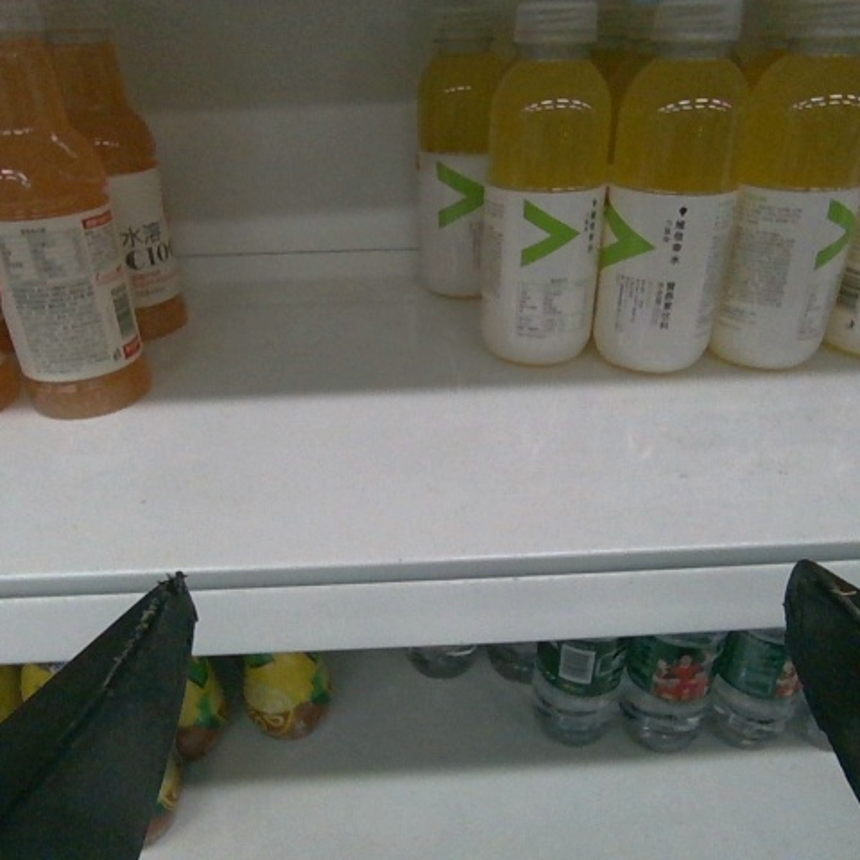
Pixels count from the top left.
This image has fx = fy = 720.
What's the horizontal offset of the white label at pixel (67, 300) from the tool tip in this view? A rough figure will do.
It's 0.18 m left.

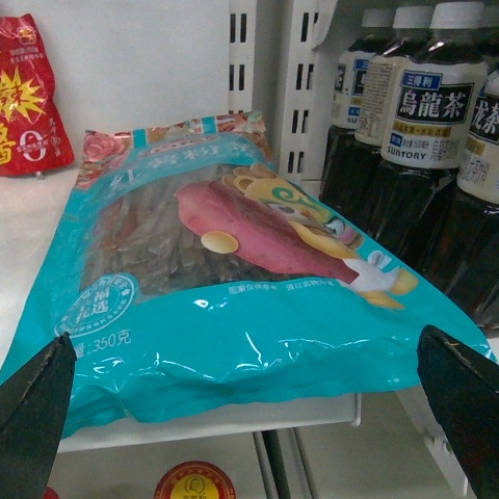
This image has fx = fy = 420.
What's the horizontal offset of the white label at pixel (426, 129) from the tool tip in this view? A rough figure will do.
It's 0.15 m right.

